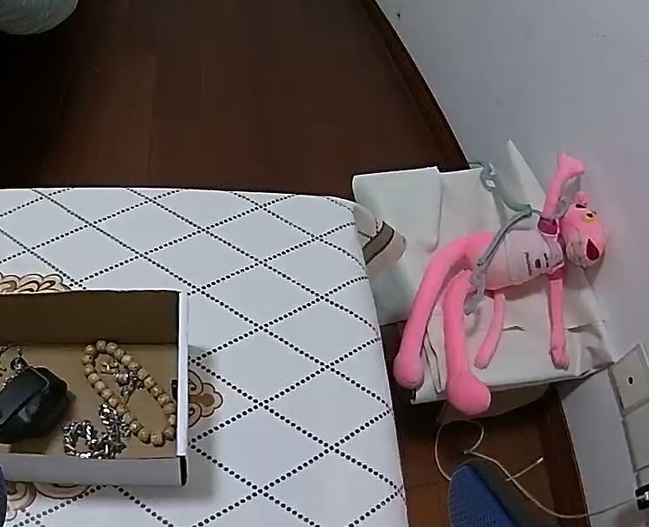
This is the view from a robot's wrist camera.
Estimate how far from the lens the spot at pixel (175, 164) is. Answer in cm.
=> The z-distance from the camera to the spot at pixel (175, 164) is 117.1 cm.
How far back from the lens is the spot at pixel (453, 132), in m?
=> The spot at pixel (453, 132) appears at a camera distance of 1.318 m.
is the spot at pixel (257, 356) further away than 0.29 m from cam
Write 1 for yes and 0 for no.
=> 1
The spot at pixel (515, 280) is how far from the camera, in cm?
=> The spot at pixel (515, 280) sits 83.3 cm from the camera.
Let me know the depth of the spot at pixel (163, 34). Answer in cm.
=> Along the camera's viewing axis, the spot at pixel (163, 34) is 152.9 cm out.
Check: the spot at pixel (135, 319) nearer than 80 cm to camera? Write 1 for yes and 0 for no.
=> 1
